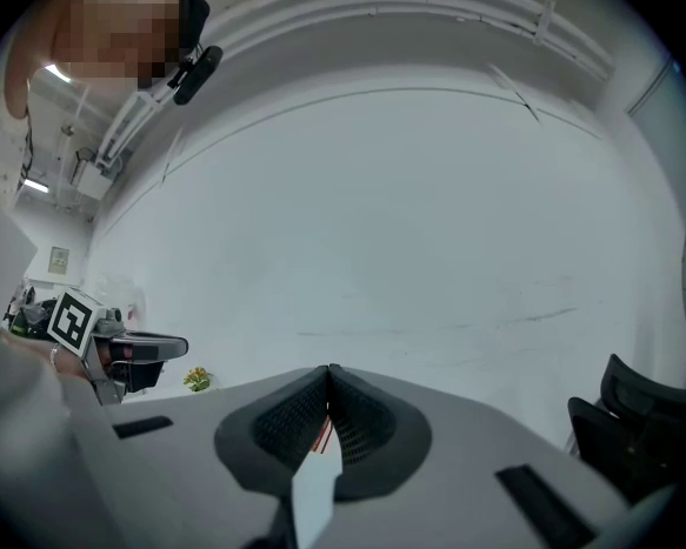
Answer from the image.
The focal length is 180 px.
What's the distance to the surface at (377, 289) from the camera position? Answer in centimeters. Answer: It's 50.8 cm away.
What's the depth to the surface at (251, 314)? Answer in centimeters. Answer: Depth: 56.8 cm.
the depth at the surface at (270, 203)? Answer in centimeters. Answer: It's 62.5 cm away.
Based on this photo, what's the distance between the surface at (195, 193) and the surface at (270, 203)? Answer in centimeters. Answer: That's roughly 56.2 cm.
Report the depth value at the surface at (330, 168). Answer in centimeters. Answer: Maybe 60.1 cm.
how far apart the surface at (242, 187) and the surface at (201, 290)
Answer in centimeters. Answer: My estimate is 48.8 cm.
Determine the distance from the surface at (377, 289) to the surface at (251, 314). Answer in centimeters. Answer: ~43.6 cm
